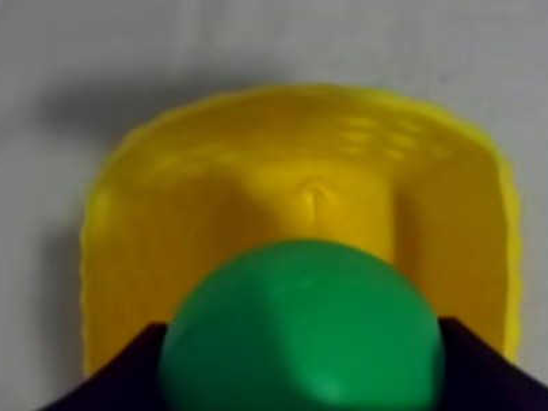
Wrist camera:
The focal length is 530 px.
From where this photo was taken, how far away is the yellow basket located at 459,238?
approximately 245 millimeters
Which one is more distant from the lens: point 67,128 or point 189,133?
point 67,128
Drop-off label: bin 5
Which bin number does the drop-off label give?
5
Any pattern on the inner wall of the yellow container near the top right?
Rows of small light spots
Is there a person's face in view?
No
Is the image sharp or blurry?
Blurry, soft focus
